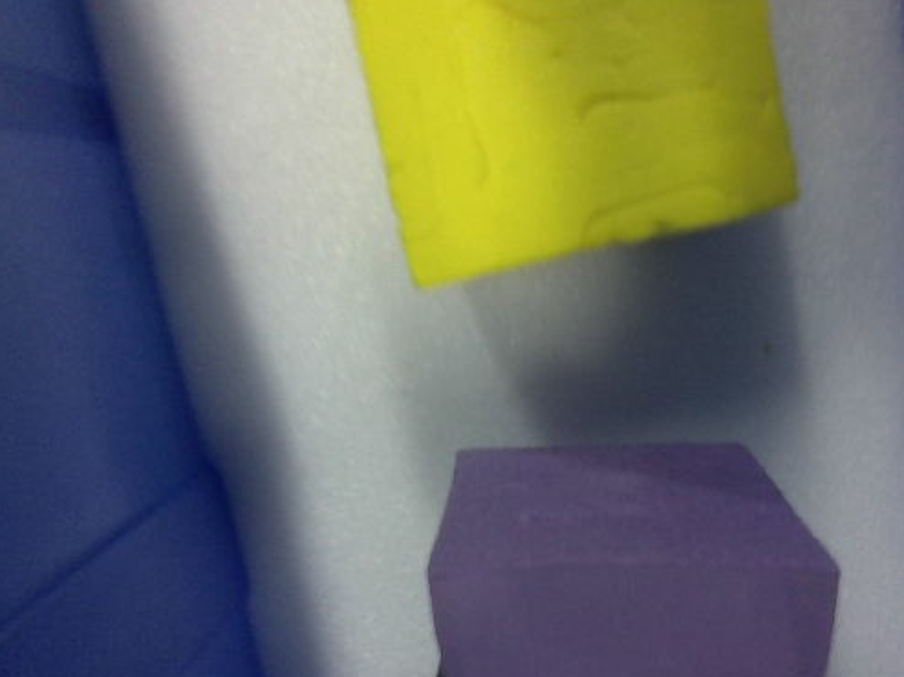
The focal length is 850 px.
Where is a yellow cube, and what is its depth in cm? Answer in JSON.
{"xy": [575, 101], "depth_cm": 12.4}
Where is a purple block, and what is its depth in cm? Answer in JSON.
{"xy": [632, 599], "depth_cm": 11.7}
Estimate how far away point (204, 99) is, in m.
0.180
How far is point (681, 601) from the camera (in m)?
0.117
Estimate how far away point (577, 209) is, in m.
0.127
